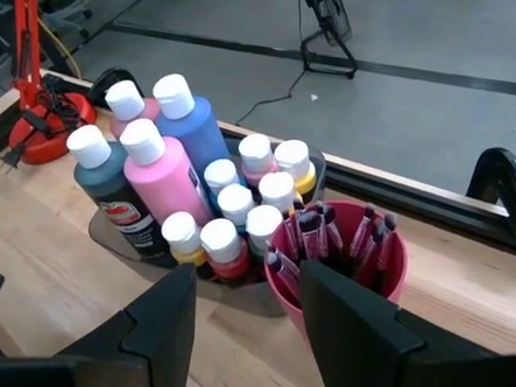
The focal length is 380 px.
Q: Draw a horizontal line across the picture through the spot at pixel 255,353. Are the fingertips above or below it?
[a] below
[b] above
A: [b]
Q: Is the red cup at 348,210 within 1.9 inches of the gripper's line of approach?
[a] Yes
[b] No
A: [b]
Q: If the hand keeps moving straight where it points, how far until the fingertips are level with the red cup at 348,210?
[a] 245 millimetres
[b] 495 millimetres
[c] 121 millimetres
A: [c]
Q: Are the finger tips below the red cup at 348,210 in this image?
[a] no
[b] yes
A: [b]
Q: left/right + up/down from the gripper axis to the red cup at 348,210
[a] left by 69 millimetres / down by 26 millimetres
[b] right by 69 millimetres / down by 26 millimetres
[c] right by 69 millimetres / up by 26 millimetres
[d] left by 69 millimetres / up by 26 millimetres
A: [b]
